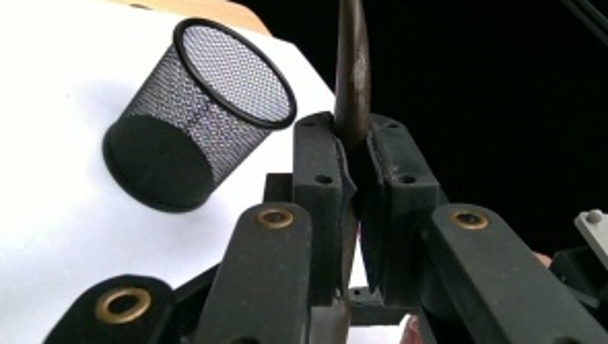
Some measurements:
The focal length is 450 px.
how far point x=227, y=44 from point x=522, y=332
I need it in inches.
11.2 in.
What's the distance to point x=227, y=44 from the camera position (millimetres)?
304 mm.
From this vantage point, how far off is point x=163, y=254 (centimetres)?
28.0 cm.
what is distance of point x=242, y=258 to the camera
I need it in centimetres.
6.6 cm.
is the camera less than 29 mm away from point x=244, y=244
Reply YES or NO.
NO.
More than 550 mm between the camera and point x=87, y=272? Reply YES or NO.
NO.
